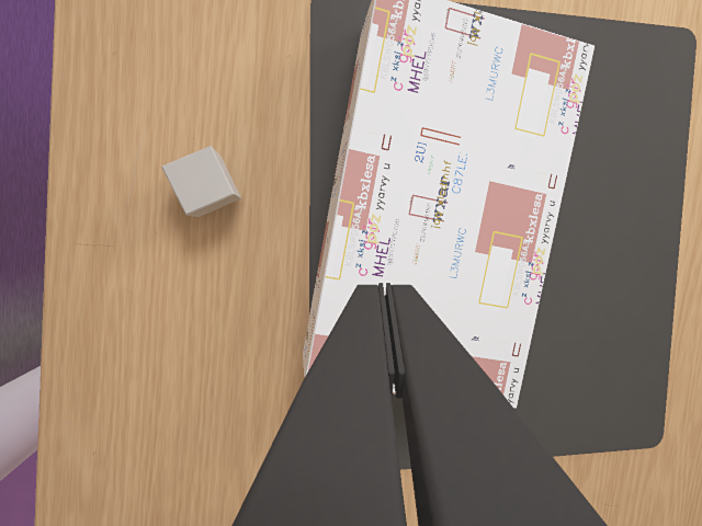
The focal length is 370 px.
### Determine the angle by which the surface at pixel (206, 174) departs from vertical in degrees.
90

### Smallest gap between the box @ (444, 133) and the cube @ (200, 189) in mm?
62

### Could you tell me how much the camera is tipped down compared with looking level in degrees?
80

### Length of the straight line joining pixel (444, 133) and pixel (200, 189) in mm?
153

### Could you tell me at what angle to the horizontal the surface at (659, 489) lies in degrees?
0

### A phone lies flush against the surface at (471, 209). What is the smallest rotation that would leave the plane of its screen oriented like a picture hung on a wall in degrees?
90

